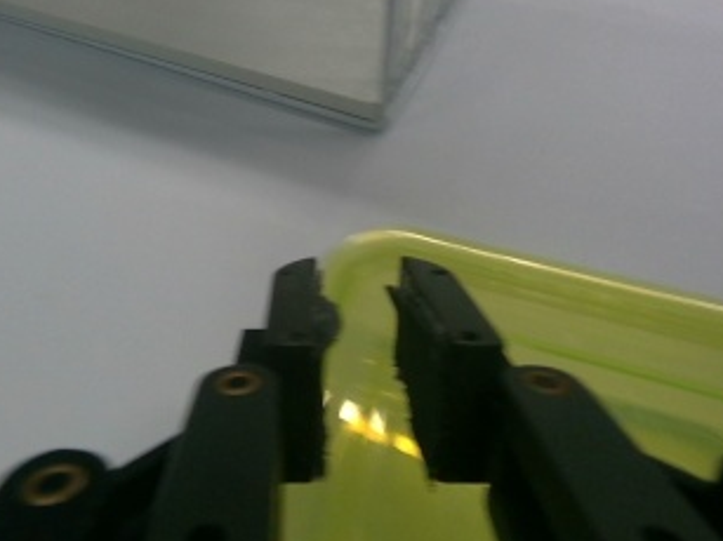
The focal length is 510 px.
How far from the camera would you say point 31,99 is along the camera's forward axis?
0.835ft

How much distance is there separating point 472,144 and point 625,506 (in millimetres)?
205

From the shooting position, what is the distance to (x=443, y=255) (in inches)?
8.14

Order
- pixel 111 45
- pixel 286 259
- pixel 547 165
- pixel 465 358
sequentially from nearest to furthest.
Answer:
pixel 465 358 < pixel 286 259 < pixel 547 165 < pixel 111 45

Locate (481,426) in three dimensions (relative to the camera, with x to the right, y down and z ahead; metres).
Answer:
(0.018, 0.023, 0.078)

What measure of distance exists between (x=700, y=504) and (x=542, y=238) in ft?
0.515

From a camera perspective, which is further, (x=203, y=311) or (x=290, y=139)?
(x=290, y=139)

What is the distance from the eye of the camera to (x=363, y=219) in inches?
8.52

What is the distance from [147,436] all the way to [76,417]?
2.7 centimetres

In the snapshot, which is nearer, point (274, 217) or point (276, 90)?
point (274, 217)

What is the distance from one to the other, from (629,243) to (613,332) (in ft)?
0.138

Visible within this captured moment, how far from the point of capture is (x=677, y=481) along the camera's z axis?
65 mm

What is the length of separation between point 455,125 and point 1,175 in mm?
217

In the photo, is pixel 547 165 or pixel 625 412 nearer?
pixel 625 412

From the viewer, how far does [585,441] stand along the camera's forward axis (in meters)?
0.062

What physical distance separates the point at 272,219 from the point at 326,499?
0.113 meters

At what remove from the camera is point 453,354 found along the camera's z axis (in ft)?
0.250

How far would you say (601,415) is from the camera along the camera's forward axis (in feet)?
0.219

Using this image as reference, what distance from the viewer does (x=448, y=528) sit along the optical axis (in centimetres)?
15.8

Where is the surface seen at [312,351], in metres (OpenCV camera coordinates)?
(-0.008, 0.012, 0.077)

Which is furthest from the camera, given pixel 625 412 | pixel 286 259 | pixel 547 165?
pixel 547 165

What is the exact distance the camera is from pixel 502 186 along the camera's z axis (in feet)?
0.741

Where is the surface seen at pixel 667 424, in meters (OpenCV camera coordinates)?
(0.098, 0.050, 0.174)
